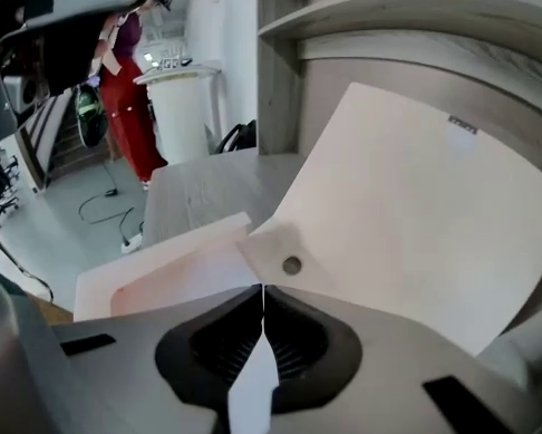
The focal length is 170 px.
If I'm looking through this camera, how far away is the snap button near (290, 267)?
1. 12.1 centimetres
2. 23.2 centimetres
2. 23.2 centimetres
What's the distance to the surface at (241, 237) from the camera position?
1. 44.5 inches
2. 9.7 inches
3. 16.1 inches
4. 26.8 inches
2. 9.7 inches
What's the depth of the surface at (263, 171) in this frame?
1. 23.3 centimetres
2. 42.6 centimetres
2. 42.6 centimetres
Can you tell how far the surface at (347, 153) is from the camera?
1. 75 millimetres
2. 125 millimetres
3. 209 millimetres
3. 209 millimetres
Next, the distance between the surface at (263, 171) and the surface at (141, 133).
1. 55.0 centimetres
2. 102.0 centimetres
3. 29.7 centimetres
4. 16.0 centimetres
2. 102.0 centimetres
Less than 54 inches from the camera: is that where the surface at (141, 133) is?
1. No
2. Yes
2. Yes
